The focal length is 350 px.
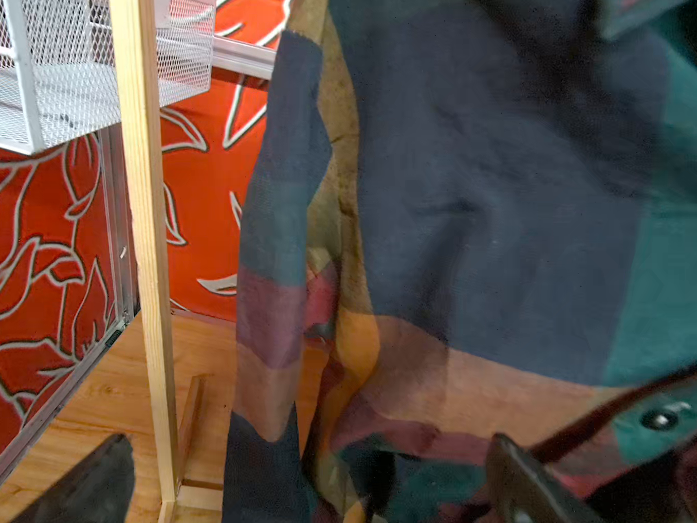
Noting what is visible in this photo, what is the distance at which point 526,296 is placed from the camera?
0.490 feet

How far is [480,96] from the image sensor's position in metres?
0.131

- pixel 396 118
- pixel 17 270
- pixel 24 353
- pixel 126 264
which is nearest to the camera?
pixel 396 118

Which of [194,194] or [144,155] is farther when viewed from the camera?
[194,194]

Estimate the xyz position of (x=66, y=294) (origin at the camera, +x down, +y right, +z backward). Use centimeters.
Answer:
(4.1, -37.7, -42.2)

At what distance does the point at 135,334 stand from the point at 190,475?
0.230m

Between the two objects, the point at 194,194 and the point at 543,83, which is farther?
the point at 194,194

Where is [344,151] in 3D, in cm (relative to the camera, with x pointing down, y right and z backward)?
(-4.8, -0.3, -16.1)

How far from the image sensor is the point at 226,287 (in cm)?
57.5

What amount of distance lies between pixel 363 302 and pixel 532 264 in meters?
0.078

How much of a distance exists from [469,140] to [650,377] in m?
0.113

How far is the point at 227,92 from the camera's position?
42.8cm

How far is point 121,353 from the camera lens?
469 mm

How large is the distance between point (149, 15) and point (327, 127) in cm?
9.2

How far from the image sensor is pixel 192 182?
1.591 feet

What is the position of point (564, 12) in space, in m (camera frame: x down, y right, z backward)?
(-0.069, 0.063, -0.108)

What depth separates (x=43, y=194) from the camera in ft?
1.150

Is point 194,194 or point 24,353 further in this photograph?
point 194,194

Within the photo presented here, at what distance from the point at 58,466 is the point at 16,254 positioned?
0.218m

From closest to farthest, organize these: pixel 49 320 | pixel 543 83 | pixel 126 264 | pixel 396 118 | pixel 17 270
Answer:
pixel 543 83 → pixel 396 118 → pixel 17 270 → pixel 49 320 → pixel 126 264

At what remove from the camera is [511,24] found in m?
0.117

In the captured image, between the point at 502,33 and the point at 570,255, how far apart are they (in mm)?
79

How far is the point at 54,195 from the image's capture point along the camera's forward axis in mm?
367
